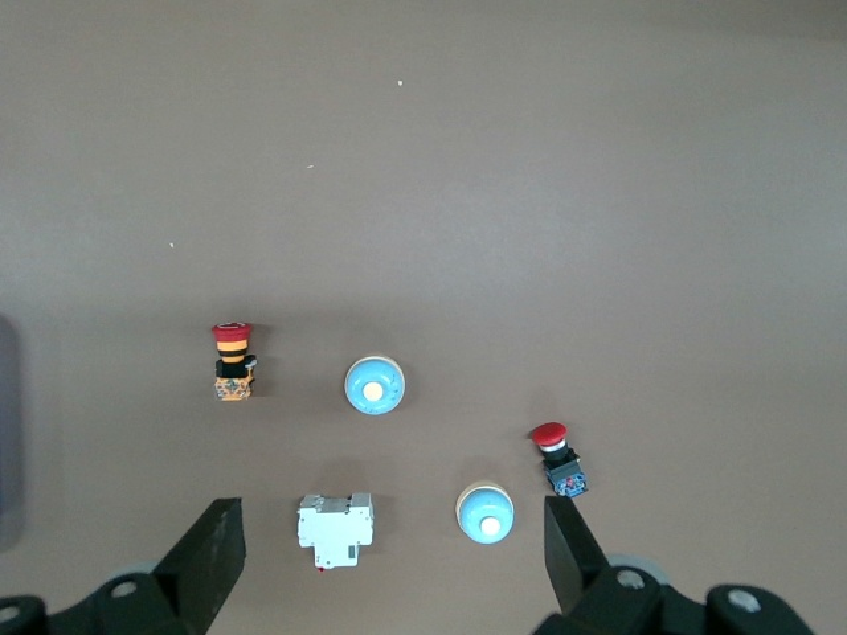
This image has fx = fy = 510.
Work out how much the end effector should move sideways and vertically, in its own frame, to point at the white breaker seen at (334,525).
It's 83mm left and 200mm down.
